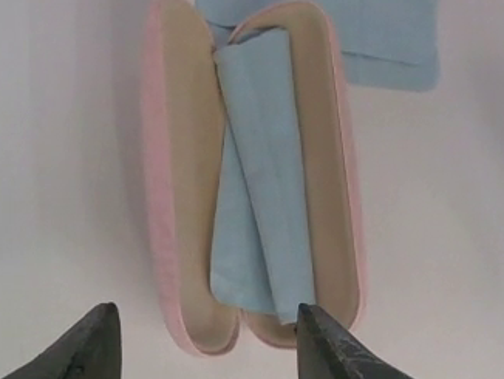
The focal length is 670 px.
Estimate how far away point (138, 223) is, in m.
0.311
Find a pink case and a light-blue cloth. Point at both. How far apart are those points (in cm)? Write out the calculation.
Pink case: pixel (181, 90), depth: about 28.6 cm
Light-blue cloth: pixel (258, 229), depth: about 30.5 cm
Offset across the image: about 6.8 cm
Depth offset = 30.5 - 28.6 = 1.9 cm
Straight-line distance = sqrt(offset across the image^2 + depth offset^2) = sqrt(6.8^2 + 1.9^2) = 7.1 cm
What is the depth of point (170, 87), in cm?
27.6
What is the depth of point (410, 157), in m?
0.354
